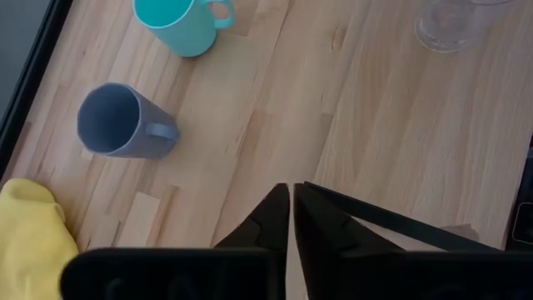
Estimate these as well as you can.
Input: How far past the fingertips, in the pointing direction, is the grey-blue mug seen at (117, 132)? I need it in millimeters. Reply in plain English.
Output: Along the tool axis, the grey-blue mug seen at (117, 132) sits beyond the tool tip by 259 mm.
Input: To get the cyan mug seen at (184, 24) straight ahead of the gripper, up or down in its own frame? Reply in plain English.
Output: To aim directly at the cyan mug seen at (184, 24), the end effector must shift, in its own frame, up.
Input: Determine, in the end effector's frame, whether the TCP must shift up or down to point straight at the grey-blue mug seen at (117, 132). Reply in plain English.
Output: In the gripper's frame, pointing straight at the grey-blue mug seen at (117, 132) requires the gripper to move down.
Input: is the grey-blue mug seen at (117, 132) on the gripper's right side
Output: No.
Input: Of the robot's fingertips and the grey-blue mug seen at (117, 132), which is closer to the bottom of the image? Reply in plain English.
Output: The robot's fingertips are closer to the bottom edge than the grey-blue mug seen at (117, 132).
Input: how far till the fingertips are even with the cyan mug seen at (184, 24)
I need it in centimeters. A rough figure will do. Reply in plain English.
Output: Only counting the approach direction, the cyan mug seen at (184, 24) is forward of the fingertip plane by 27 cm.
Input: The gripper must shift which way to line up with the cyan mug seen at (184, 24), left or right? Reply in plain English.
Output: The side of the gripper that the cyan mug seen at (184, 24) is on is the left.
